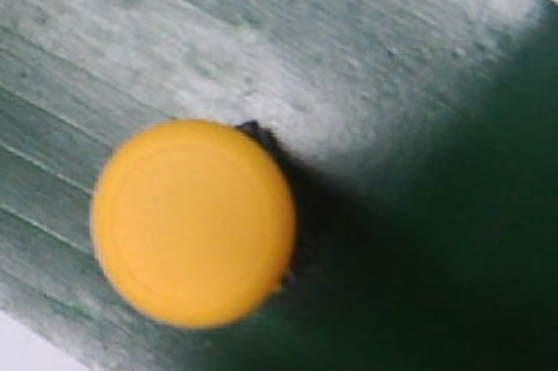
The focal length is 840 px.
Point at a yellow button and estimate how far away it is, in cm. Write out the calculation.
Position in the image: (194, 213)
Edge pixels: (193, 119), (193, 326)
Span in the image = 326 - 119 = 207 px
Real span ≈ 3.8 cm
Distance from the camera = focal length · real span / span in the image = 840 · 3.8 / 207 = 15.4 cm
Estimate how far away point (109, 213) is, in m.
0.154
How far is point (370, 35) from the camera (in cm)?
21.9
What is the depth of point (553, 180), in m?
0.215
